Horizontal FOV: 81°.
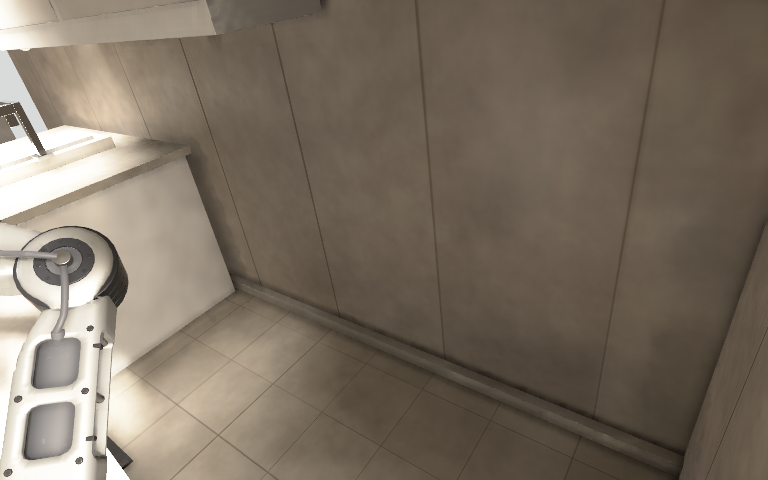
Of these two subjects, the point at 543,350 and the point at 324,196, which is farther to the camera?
the point at 324,196

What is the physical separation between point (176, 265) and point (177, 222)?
0.23 meters

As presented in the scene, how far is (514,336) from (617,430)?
0.46 m

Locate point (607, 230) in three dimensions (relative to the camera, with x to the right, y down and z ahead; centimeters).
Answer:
(61.3, -2.6, 123.0)

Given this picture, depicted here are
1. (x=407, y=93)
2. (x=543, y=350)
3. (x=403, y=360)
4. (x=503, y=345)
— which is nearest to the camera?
(x=407, y=93)

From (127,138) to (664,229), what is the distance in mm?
2570

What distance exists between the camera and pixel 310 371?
2.04 meters

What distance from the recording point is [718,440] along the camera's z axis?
0.90 metres

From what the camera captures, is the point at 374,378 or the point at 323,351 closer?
the point at 374,378

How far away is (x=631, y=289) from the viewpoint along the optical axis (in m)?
1.27

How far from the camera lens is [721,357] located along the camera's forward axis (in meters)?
1.17

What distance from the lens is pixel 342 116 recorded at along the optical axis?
5.225 ft

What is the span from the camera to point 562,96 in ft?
3.70

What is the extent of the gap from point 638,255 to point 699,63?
496 mm

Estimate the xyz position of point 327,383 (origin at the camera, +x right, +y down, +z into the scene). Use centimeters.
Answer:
(-24.7, 62.8, 196.1)

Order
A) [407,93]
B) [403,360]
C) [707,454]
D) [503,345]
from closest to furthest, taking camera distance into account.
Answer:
[707,454], [407,93], [503,345], [403,360]

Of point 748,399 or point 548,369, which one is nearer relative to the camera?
point 748,399

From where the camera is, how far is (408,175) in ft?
5.08

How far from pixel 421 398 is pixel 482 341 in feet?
1.16

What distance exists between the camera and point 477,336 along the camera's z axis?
1738 mm

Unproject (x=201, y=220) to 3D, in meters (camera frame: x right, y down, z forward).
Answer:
(-0.970, -0.104, 2.383)

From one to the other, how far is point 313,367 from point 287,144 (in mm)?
1002

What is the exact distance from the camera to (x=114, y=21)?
1.36 metres
